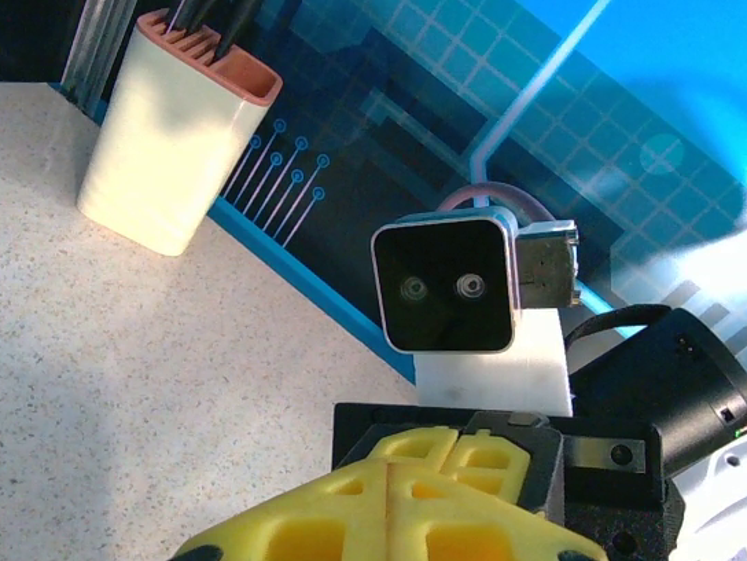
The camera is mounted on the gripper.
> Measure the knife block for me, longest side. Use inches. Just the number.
8.9
